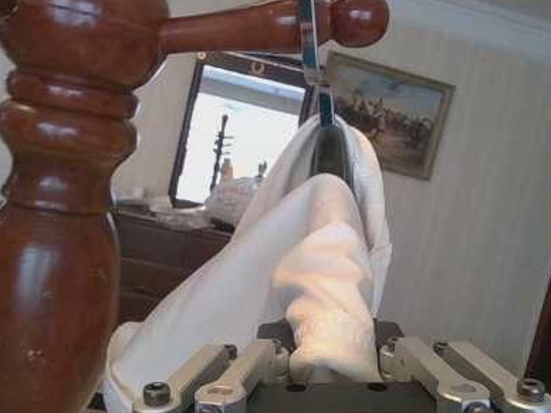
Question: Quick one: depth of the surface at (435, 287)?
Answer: 3.55 m

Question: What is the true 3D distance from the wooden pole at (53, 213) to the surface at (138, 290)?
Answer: 2.69 m

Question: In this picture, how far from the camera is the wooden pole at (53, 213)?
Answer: 0.30 m

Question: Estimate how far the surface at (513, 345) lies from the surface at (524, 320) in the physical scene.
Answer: 0.18 m

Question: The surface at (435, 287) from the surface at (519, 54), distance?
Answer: 1.56 m

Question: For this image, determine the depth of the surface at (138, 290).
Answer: 2.89 m

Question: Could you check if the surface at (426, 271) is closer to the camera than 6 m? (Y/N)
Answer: Y

